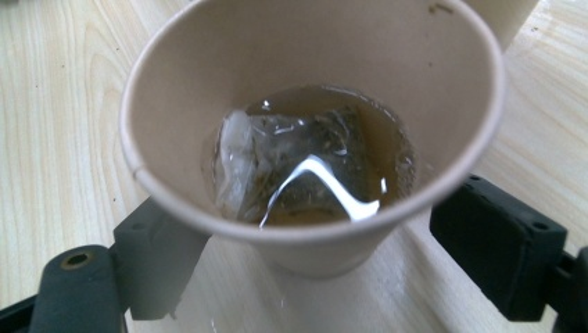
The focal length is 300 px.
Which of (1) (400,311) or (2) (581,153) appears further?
(2) (581,153)

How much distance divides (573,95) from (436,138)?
0.124 m

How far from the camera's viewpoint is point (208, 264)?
0.124 meters

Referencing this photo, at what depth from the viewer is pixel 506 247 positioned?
6.7 centimetres

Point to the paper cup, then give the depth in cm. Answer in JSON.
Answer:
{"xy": [312, 139], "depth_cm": 9.7}

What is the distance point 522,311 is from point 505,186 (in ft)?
0.244

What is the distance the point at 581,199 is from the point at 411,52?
4.04 inches

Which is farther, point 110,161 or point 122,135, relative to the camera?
point 110,161

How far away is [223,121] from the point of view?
0.302 feet

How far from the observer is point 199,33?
7.8cm

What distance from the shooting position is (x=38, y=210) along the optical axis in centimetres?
14.8

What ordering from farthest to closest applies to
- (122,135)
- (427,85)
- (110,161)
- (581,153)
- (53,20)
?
(53,20), (110,161), (581,153), (427,85), (122,135)

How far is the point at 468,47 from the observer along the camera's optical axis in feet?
0.198

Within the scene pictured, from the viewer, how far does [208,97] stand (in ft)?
0.285

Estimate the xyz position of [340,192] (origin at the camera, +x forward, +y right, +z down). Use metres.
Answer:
(0.090, 0.014, 0.007)

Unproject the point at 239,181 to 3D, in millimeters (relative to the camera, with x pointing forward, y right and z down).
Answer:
(85, -15, 4)

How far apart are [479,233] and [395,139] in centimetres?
3.4

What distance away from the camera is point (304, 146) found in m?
0.096
